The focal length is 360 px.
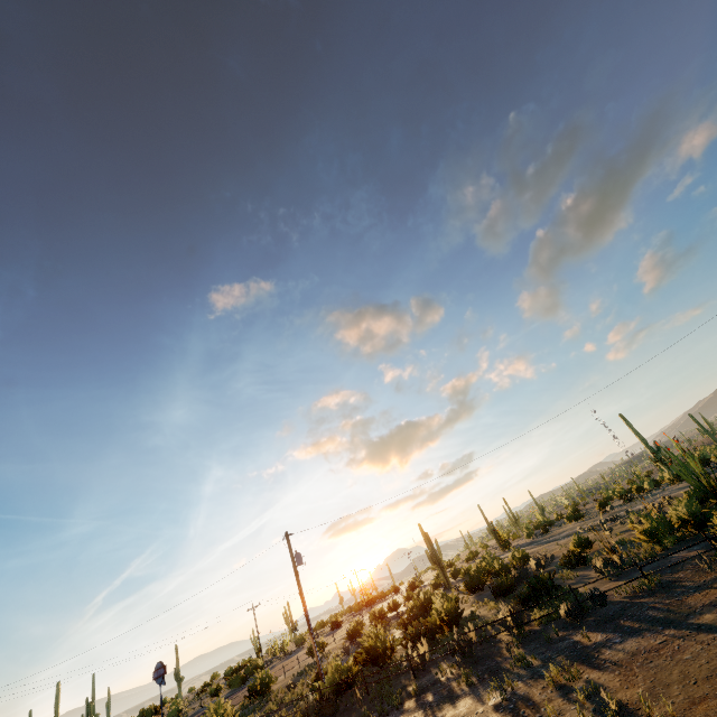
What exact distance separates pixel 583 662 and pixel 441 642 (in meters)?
10.2

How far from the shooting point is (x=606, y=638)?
11.1 meters

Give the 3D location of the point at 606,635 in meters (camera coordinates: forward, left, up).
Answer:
(11.23, -7.77, -8.68)

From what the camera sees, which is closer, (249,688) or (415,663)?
(415,663)

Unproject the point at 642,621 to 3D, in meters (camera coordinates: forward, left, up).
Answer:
(11.08, -8.78, -8.12)

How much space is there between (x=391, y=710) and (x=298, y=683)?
16.6 meters

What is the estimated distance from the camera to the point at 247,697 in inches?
1085

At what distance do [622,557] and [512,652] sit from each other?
8.75m

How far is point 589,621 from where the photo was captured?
43.3 feet

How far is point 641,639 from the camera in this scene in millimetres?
10008

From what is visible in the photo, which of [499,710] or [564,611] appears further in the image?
[564,611]

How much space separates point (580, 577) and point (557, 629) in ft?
30.8

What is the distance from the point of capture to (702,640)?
856 centimetres

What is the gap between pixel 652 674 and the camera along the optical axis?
26.6ft

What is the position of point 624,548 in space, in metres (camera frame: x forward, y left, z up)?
(22.83, -16.94, -12.09)

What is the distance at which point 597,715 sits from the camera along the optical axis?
25.0 feet

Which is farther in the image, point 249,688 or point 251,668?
point 251,668

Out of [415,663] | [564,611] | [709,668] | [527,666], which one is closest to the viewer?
[709,668]

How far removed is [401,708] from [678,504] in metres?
18.4

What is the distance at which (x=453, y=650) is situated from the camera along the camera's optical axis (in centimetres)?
1670

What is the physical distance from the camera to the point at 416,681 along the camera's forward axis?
1541 cm

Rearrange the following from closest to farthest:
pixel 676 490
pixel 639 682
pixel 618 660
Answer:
pixel 639 682 → pixel 618 660 → pixel 676 490

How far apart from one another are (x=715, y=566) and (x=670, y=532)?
5.96 meters
